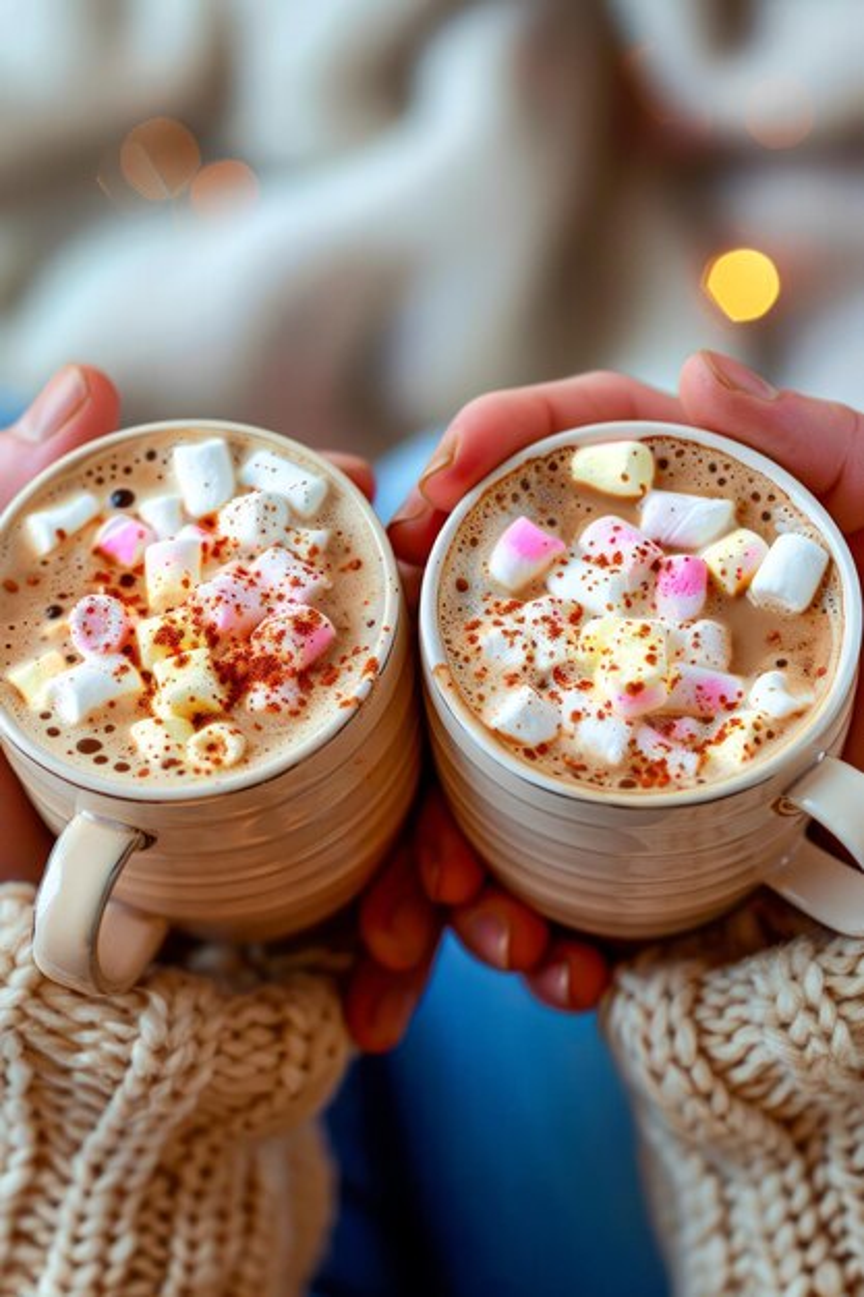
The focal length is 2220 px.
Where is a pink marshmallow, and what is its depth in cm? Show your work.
Position in the image: (295, 637)
Endpoints: (253, 639), (334, 635)
Size in the image = √((334 - 253)² + (639 - 635)²) = 81 px
Actual size ≈ 1.7 cm
Distance = focal length × actual size / size in the image = 2220 × 1.7 / 81 = 46.6 cm
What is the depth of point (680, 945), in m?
0.505
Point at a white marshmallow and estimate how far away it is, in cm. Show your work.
Position in the image: (94, 686)
Endpoints: (54, 705), (133, 668)
Size in the image = √((133 - 54)² + (705 - 668)²) = 87 px
Actual size ≈ 1.8 cm
Distance = focal length × actual size / size in the image = 2220 × 1.8 / 87 = 45.9 cm
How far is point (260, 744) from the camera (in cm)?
44.8
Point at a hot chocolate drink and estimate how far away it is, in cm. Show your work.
Position in the image: (641, 614)
Endpoints: (442, 597), (840, 635)
Size in the image = √((840 - 442)² + (635 - 597)²) = 400 px
Actual size ≈ 8.3 cm
Distance = focal length × actual size / size in the image = 2220 × 8.3 / 400 = 46.1 cm
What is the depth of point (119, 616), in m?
0.462
